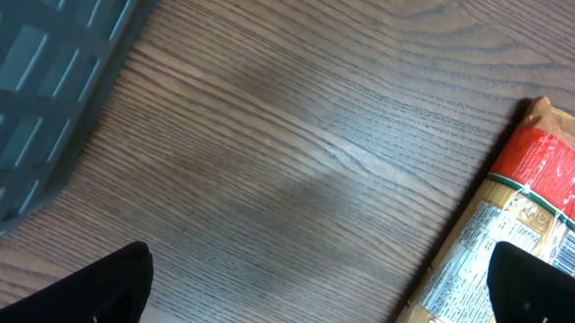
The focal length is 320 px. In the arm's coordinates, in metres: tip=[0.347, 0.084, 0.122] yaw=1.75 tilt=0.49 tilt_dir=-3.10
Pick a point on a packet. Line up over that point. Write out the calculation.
Packet: at (552, 189)
Going straight down, the gripper lands at: (300, 199)
Error right in the picture ≈ 0.162 m
Error up in the picture ≈ 0.010 m
Picture right, in the arm's axes = (cos(yaw), sin(yaw)) = (cos(1.75), sin(1.75)) = (-0.178, 0.984)
Picture up, in the arm's axes = (-sin(yaw), cos(yaw)) = (-0.984, -0.178)
Move = error right * picture right + error up * picture up = 0.162 * (-0.178, 0.984) + 0.010 * (-0.984, -0.178) = (-0.039, 0.158) m
Goal = tip + move = (0.347, 0.084) + (-0.039, 0.158) = (0.308, 0.242) m
Distance to move = sqrt((-0.039)^2 + 0.158^2) = 0.163 m
Already lined up (within 0.02 m)? 0.163 >= 0.02, so no
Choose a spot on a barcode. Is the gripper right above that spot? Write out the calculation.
Barcode: at (567, 259)
Going straight down, the gripper lands at: (300, 199)
Error right in the picture ≈ 0.174 m
Error up in the picture ≈ -0.036 m
Picture right, in the arm's axes = (cos(yaw), sin(yaw)) = (cos(1.75), sin(1.75)) = (-0.178, 0.984)
Picture up, in the arm's axes = (-sin(yaw), cos(yaw)) = (-0.984, -0.178)
Move = error right * picture right + error up * picture up = 0.174 * (-0.178, 0.984) + (-0.036) * (-0.984, -0.178) = (0.004, 0.178) m
Goal = tip + move = (0.347, 0.084) + (0.004, 0.178) = (0.351, 0.262) m
Distance to move = sqrt(0.004^2 + 0.178^2) = 0.178 m
Lined up (within 0.02 m)? 0.178 >= 0.02, so no
